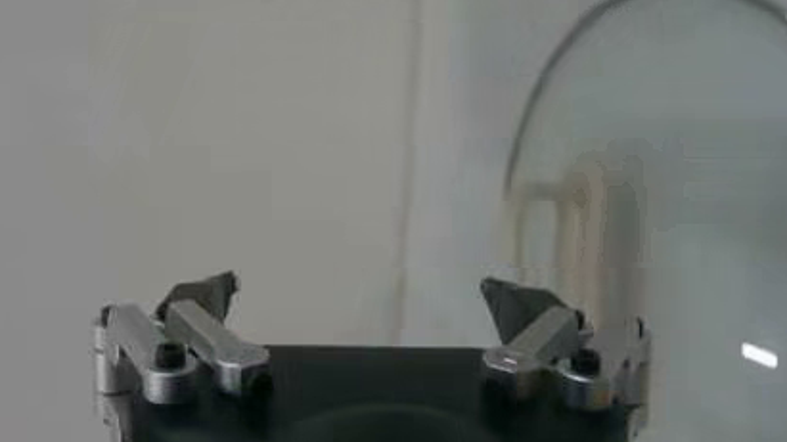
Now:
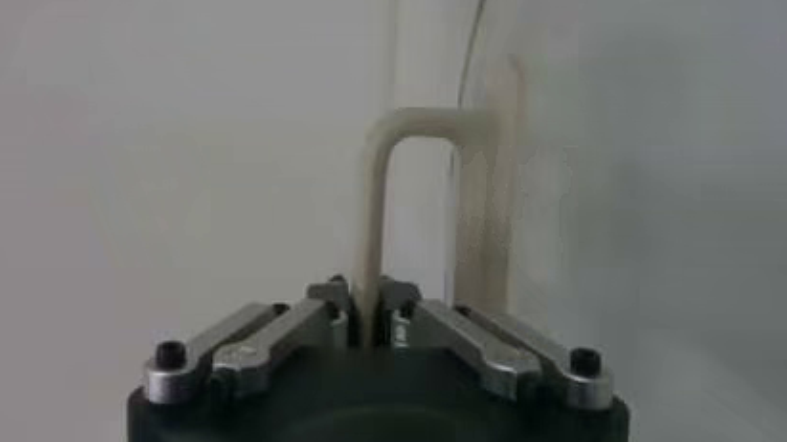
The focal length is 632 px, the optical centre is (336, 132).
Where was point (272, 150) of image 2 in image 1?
[307, 204]
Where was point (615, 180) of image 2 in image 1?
[606, 244]
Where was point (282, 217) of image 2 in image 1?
[315, 262]
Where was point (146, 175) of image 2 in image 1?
[198, 227]
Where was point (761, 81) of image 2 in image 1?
[697, 188]
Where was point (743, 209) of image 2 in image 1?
[690, 269]
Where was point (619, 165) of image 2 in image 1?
[608, 233]
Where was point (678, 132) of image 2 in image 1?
[648, 215]
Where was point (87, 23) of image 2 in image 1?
[148, 98]
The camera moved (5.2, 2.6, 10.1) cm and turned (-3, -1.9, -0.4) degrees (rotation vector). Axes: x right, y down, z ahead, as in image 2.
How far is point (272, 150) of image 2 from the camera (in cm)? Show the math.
Same point in image 1: (307, 204)
Lens distortion: small
Corrected for the turn = (307, 204) rotated by (3, 1.9, 0.4) degrees = (328, 170)
Shift in x = 328 - 272 = 56 px
Pixels from centre = 328 - 336 = -8 px
Depth = (focal length × move right - pixels from centre × move ahead) / shift = (632 × 5.2 - (-8) × 10.1) / 56 = (3286.4 - (-80.8)) / 56 = 3367.2 / 56 = 60.1 cm
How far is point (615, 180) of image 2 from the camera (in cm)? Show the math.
Same point in image 1: (606, 244)
Lens distortion: small
Corrected for the turn = (606, 244) rotated by (3, 1.9, 0.4) degrees = (628, 214)
Shift in y = 214 - 180 = 34 px
Pixels from centre = 214 - 132 = 82 px
Depth = (focal length × move down - pixels from centre × move ahead) / shift = (632 × 2.6 - 82 × 10.1) / 34 = (1643.2 - 828.2) / 34 = 815 / 34 = 24.0 cm
